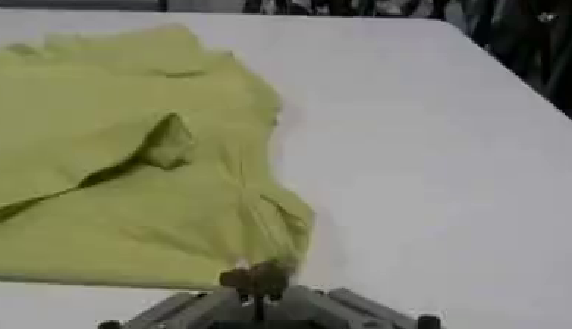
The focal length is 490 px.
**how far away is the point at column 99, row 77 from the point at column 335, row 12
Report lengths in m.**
0.848 m

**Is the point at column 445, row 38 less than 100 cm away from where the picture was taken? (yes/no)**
yes

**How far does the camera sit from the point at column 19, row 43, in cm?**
48.5 cm

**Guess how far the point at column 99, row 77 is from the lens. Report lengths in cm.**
42.7 cm

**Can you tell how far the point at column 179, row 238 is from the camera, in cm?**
24.8 cm

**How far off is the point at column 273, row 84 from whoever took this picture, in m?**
0.439 m

